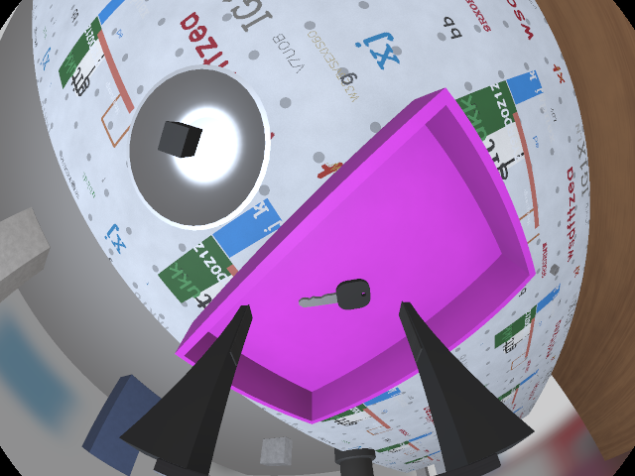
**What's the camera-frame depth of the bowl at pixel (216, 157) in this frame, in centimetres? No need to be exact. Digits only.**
14

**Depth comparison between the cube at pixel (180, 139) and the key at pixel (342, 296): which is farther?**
key

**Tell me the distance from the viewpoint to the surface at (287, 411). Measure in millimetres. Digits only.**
193

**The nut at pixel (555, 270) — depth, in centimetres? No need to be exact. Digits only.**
18

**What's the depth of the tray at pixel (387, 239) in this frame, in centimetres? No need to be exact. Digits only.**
17

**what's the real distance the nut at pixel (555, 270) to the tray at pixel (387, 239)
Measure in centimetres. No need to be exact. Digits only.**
24

